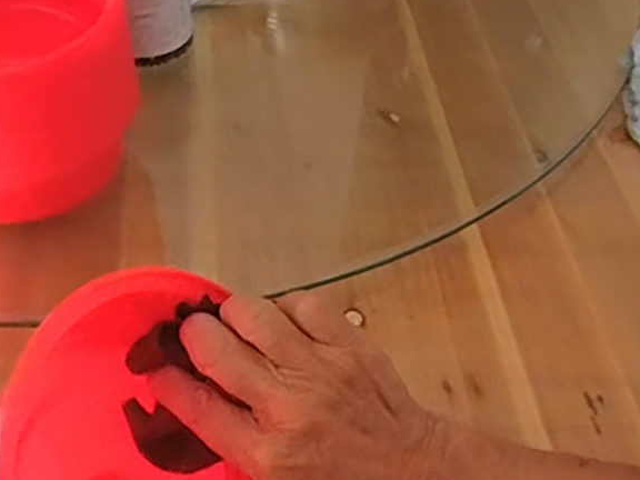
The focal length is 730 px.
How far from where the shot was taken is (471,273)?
19.99 inches

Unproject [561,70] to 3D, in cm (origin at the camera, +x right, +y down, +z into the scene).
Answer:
(21.6, -14.9, 67.2)

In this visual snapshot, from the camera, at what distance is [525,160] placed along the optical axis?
0.584 metres

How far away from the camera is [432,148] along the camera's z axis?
0.591 metres

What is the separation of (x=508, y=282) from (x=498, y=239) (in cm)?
3.9

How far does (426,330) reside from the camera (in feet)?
1.552

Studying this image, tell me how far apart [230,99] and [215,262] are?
7.14 inches

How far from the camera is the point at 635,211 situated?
22.10 inches

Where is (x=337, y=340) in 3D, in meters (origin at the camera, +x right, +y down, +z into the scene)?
(0.007, 0.044, 0.308)

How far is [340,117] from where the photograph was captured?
2.008 feet

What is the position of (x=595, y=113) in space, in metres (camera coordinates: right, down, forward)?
(0.232, -0.104, 0.632)

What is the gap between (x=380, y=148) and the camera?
1.944 feet

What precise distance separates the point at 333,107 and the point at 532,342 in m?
0.263

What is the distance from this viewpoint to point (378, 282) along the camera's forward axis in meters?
0.499

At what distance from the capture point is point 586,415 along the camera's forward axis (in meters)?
0.438

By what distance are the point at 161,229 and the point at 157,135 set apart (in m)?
0.107
